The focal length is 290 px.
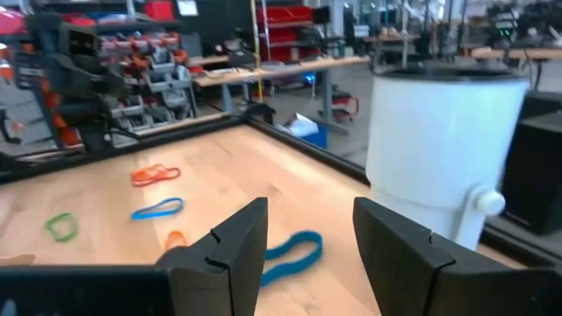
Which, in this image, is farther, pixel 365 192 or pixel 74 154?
pixel 74 154

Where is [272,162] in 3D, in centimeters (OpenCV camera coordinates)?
(-1.8, 0.6, 54.3)

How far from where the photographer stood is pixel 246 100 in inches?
148.55

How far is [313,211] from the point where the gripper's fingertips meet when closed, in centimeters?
28.4

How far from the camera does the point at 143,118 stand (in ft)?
6.76

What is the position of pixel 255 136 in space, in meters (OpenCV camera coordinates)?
(-0.064, -0.056, 0.689)

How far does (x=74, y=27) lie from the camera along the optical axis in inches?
18.64

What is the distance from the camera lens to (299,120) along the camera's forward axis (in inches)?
102.17

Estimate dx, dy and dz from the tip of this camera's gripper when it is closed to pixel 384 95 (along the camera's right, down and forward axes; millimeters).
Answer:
(65, -66, 101)

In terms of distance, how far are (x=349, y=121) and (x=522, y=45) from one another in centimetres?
177.9

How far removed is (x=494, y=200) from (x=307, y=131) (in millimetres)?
2316

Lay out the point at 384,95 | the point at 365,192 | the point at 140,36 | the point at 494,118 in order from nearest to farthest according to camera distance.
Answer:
the point at 494,118, the point at 384,95, the point at 365,192, the point at 140,36

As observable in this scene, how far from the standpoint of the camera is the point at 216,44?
3.79 m

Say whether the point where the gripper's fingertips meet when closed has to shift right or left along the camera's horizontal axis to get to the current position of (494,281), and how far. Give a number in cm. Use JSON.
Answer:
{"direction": "right", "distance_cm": 2.3}

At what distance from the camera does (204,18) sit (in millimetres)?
3638

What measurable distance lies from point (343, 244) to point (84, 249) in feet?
1.05

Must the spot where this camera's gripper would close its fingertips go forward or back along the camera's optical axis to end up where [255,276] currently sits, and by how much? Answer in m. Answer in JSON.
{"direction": "back", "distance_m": 0.027}

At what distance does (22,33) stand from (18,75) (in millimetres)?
113

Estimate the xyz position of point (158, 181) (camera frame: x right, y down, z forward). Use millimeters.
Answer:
(-224, 39, 513)

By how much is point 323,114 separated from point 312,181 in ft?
8.92

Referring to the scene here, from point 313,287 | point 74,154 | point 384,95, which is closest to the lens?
point 384,95

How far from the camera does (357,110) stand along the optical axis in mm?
3402

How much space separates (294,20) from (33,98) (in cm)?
339.0

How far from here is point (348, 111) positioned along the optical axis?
3.34 meters

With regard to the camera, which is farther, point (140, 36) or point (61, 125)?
point (61, 125)

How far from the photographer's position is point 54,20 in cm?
48.1

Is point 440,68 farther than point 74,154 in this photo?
No
